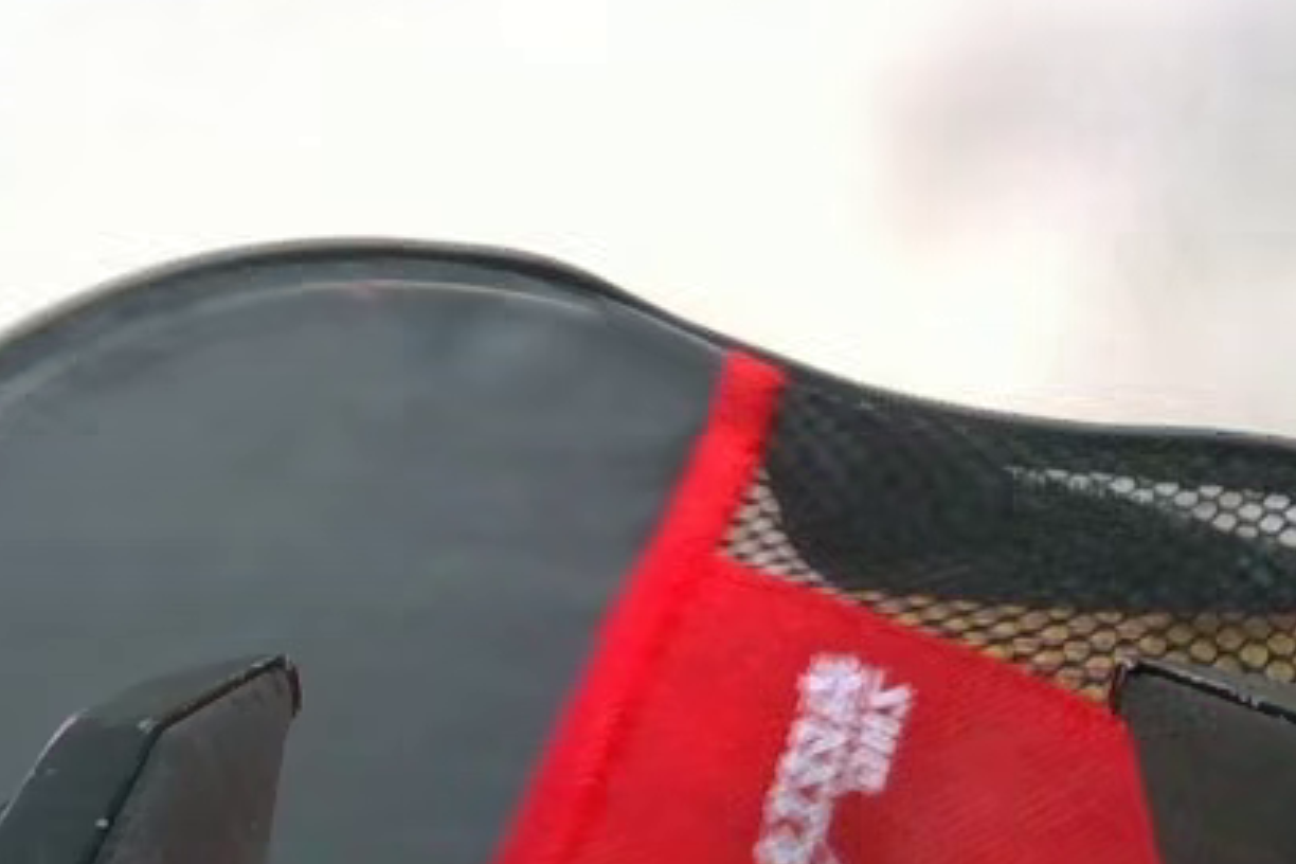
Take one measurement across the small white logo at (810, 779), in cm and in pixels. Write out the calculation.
Real size: about 1.3 cm
Edges: (776, 769), (870, 796)
Size in the image = sqrt((870 - 776)^2 + (796 - 769)^2) = 98 px
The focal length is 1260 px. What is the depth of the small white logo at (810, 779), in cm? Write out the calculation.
Depth = focal length * real size / size in the image = 1260 * 1.3 / 98 = 16.7 cm
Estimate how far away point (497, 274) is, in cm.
26.3
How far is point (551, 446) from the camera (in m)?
0.228
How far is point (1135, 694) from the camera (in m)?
0.104
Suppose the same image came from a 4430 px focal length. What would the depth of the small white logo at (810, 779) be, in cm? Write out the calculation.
Depth = focal length * real size / size in the image = 4430 * 1.3 / 98 = 58.8 cm
